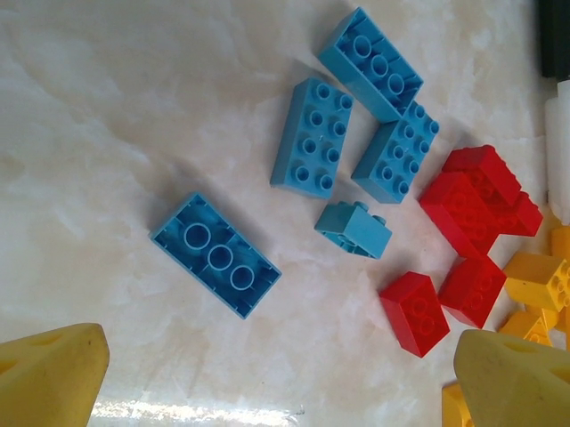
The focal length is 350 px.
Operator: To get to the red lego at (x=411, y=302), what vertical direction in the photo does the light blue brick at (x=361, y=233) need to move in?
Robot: Down
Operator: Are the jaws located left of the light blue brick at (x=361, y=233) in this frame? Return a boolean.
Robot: True
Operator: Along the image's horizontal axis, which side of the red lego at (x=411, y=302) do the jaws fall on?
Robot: Left
